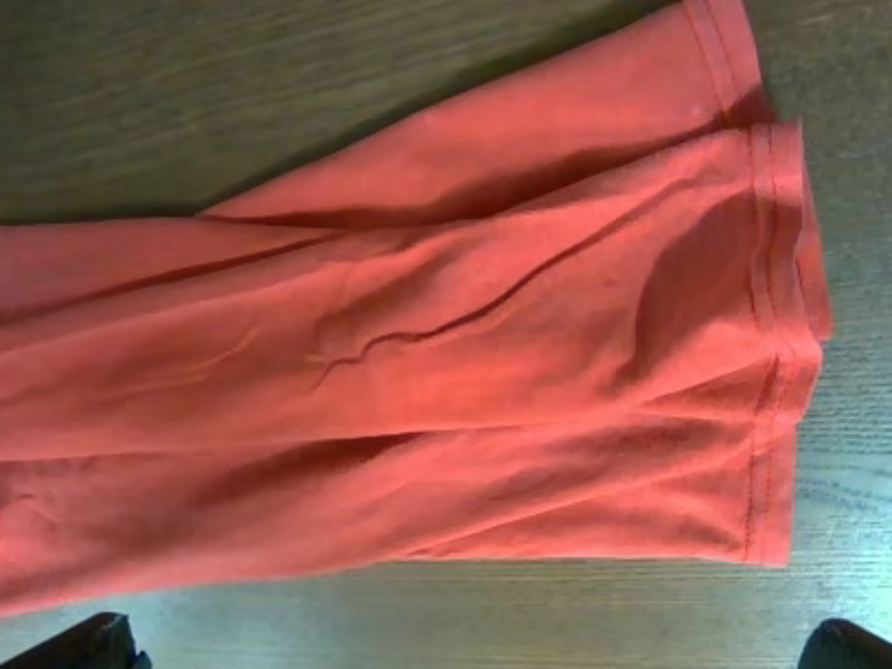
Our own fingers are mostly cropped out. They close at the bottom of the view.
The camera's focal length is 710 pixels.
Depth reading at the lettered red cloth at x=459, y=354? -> 25.3 centimeters
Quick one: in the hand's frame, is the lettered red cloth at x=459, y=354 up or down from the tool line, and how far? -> Down: 2.1 centimeters
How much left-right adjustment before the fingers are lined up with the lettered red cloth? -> Left: 0.5 centimeters
